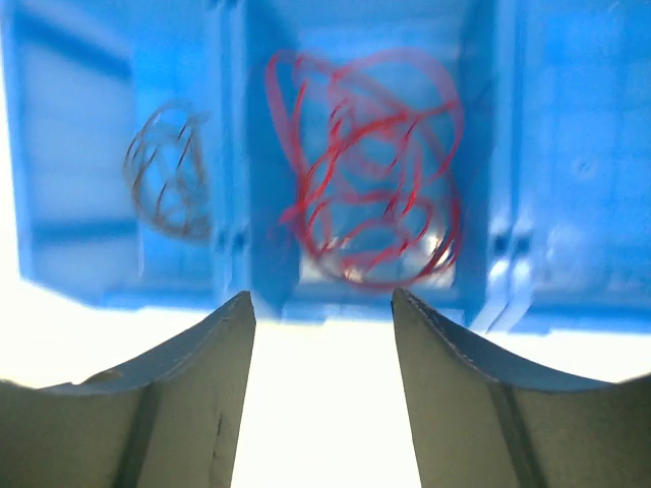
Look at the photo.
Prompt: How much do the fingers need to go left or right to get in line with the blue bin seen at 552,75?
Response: For the blue bin seen at 552,75: 0.164 m to the right.

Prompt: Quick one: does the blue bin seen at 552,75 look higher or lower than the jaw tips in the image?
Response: The blue bin seen at 552,75 is higher in the image.

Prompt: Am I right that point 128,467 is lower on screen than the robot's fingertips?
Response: Yes.

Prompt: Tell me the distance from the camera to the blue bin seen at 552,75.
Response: Looks like 0.284 m.

